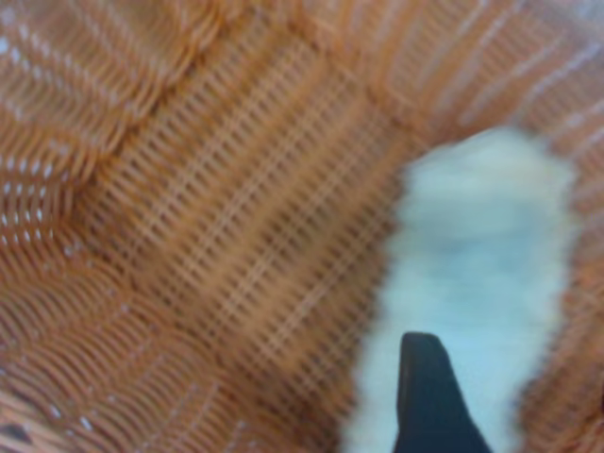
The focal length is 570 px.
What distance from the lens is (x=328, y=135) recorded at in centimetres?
23.7

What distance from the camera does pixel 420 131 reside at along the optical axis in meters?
0.24

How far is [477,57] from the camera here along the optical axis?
0.20m

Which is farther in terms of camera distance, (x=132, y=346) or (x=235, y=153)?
(x=235, y=153)

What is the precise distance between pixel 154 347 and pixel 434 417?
0.15 metres

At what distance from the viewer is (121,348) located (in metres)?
0.20

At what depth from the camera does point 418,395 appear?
97 mm

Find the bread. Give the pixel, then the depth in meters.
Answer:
[481, 274], 0.188 meters

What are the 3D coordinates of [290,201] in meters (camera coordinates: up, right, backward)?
(0.012, -0.003, -0.235)

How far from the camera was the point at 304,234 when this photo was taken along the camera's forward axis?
23.5cm

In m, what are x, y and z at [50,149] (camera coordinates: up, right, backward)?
(0.030, -0.091, -0.215)

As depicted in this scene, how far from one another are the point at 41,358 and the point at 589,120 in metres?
0.19

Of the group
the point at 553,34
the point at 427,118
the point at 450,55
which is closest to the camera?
the point at 553,34

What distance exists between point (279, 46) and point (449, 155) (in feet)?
0.29

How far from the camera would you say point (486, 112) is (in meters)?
0.21

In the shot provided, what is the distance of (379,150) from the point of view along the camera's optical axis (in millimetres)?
237

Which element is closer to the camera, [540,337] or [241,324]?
[540,337]

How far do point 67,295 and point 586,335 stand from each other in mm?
207
